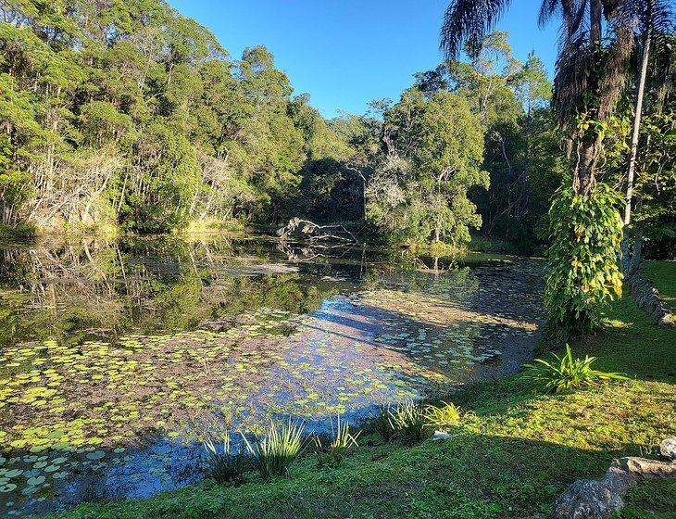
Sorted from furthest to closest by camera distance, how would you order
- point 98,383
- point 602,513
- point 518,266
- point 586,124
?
point 518,266, point 586,124, point 98,383, point 602,513

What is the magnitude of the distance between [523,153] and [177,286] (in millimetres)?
36456

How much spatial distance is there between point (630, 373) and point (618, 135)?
560 cm

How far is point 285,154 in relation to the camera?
2040 inches

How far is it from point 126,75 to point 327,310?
89.3ft

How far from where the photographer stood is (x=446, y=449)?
4098mm

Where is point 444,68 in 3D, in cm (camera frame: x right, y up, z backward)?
(1084, 1937, -4412)

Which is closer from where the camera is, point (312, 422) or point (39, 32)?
point (312, 422)

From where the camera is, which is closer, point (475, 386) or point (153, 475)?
point (153, 475)

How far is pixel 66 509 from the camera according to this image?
13.2 feet

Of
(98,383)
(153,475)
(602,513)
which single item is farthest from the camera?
(98,383)

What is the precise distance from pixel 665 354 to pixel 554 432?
3.79 metres

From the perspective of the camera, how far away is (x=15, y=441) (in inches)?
201

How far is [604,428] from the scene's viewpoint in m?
4.18

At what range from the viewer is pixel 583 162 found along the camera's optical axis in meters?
8.34

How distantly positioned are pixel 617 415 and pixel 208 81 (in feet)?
141

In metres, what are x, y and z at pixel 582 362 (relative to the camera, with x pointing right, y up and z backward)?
(3.35, -1.41, -5.95)

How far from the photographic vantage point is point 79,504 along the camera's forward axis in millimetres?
4066

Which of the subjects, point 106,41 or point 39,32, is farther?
point 106,41

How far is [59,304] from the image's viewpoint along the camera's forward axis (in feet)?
38.7

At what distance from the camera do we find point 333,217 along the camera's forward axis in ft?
173

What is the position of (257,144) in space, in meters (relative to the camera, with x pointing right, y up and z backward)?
(-8.23, 11.85, -44.75)

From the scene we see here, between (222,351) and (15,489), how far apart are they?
468 centimetres
